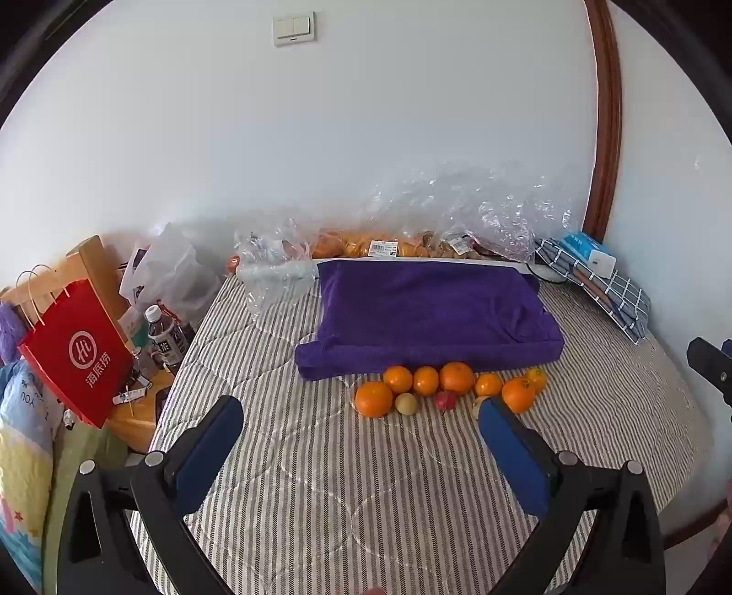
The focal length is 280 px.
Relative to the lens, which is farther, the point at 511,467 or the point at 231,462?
the point at 231,462

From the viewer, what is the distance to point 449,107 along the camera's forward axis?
1.505 ft

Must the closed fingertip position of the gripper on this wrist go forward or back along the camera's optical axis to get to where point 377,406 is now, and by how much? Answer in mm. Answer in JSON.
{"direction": "forward", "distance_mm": 151}

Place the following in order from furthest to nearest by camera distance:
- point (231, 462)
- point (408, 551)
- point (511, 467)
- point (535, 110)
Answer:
point (535, 110) → point (231, 462) → point (408, 551) → point (511, 467)

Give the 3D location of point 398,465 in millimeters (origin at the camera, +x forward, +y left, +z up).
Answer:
(247, -35, -146)

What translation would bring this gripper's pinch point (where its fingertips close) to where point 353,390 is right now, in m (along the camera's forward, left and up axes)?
(0.193, 0.009, -0.052)

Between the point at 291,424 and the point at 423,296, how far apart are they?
28.7cm

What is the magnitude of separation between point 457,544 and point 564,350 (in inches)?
12.90

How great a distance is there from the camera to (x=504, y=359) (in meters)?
0.33

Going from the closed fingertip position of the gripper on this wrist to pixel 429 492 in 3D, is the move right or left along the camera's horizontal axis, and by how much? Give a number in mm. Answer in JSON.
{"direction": "right", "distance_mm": 64}

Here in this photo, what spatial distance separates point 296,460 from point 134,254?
23.03 inches

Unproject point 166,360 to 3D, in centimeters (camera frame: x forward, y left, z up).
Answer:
(43.0, 36.6, -8.1)

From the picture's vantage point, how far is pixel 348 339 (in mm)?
347

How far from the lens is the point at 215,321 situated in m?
0.42

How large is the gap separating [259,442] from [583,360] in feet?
1.53

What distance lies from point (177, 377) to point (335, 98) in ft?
1.92

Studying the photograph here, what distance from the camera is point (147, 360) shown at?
511 millimetres

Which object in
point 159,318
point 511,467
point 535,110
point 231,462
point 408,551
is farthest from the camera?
point 535,110

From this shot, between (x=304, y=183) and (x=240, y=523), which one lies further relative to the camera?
(x=304, y=183)

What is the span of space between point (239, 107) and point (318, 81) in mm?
175

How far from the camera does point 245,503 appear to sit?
0.21m

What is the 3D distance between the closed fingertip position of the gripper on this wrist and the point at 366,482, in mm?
160

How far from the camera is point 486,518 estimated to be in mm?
193

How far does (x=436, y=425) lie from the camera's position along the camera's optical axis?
28.2 centimetres

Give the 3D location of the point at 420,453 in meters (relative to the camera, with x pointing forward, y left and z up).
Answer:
(0.256, -0.059, -0.138)

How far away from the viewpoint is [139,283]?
0.44 metres

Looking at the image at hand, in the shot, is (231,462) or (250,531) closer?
(250,531)
